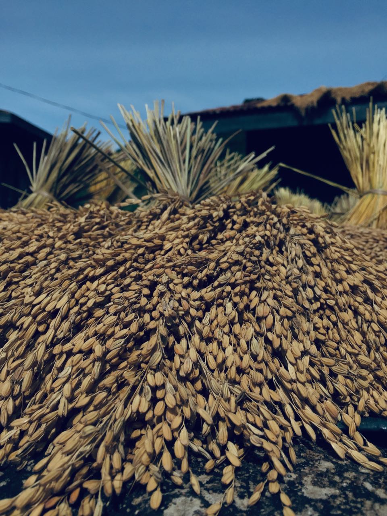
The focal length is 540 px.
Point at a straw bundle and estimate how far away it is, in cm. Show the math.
Pixel: (178, 154)
Endpoints: (103, 125), (234, 179)
Size in the image = √((234 − 103)² + (179 − 125)²) = 142 px
Physical size ≈ 19.0 cm
Depth = focal length × physical size / size in the image = 540 × 19.0 / 142 = 72.3 cm
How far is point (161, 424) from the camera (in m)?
0.484
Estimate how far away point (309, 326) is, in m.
0.540
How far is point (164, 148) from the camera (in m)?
0.718
